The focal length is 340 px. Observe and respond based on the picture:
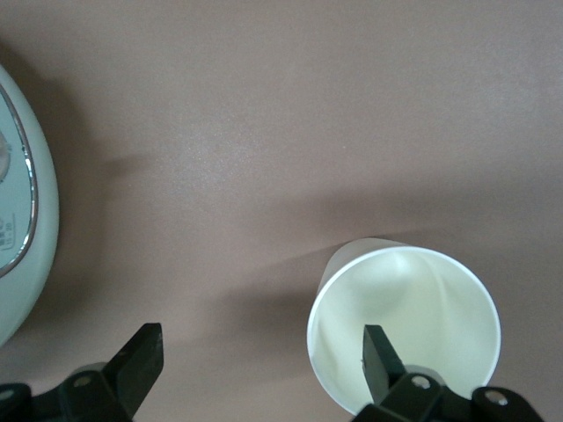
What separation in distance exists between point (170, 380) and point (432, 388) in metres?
0.192

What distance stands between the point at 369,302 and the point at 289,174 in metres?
0.096

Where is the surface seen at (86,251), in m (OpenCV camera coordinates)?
(-0.135, 0.025, 0.230)

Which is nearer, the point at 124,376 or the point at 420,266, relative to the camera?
the point at 124,376

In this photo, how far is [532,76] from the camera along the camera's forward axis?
19.9 cm

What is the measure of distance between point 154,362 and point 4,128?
0.132m

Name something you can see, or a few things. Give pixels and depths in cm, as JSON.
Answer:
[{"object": "grey-green pot", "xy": [18, 221], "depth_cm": 16.8}]

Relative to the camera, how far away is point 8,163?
0.159 metres

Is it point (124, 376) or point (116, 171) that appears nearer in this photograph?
point (124, 376)

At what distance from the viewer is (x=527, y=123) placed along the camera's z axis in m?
0.202

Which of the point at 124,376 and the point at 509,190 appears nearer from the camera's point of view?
the point at 124,376

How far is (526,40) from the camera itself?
0.649 feet

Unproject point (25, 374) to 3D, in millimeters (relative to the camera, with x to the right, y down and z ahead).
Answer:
(-184, 114, 242)

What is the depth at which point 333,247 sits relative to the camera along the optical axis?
0.713ft

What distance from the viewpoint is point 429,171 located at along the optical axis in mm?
209

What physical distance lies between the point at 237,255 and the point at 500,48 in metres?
0.202

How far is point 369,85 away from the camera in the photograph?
0.679 ft

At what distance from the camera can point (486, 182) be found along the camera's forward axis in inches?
8.13
